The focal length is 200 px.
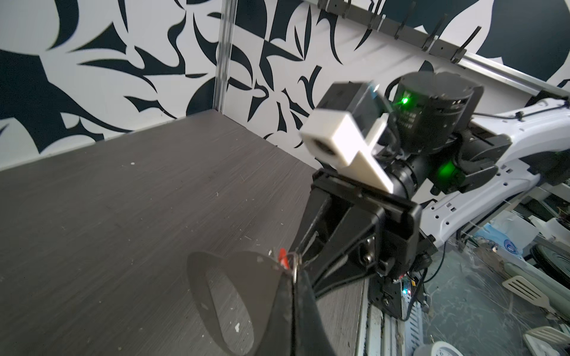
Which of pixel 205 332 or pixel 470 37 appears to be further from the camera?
pixel 470 37

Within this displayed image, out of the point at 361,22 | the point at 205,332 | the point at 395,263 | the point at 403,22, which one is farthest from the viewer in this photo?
the point at 361,22

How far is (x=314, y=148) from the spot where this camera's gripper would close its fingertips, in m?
0.081

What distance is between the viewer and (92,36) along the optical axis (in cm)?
42.9

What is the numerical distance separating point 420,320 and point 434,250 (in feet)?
0.495

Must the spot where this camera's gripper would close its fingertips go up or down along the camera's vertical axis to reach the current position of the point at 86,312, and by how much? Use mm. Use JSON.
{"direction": "down", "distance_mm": 131}

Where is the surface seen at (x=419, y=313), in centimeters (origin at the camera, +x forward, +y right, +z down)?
(43.0, 27.5, 29.0)

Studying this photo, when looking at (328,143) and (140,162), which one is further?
(140,162)

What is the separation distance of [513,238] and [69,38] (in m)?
1.299

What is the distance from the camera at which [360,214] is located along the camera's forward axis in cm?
15.4

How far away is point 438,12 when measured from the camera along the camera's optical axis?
49.8 cm

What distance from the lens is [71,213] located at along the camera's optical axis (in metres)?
0.358

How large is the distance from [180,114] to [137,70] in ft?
0.650

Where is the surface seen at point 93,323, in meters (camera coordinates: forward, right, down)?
(0.266, -0.266, 0.192)

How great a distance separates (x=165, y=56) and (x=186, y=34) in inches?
3.73

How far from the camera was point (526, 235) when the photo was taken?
64.4 centimetres

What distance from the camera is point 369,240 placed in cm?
15.0

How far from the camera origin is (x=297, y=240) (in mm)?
162

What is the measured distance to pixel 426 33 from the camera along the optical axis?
521 mm

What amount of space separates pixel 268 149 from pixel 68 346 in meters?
0.591

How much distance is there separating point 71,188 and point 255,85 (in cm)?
59.1

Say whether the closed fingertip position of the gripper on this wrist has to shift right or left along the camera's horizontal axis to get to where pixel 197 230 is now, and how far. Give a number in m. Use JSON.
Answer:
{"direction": "left", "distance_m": 0.195}

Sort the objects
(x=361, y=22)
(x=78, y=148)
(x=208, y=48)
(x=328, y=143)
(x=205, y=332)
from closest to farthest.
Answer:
(x=328, y=143) < (x=205, y=332) < (x=78, y=148) < (x=361, y=22) < (x=208, y=48)

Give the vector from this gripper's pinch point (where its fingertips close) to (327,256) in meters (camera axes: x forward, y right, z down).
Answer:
(0.051, 0.026, 0.008)

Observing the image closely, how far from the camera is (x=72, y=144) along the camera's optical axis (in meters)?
0.478

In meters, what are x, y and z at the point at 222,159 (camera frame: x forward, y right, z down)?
(0.609, -0.215, -0.031)

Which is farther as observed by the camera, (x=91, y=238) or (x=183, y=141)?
(x=183, y=141)
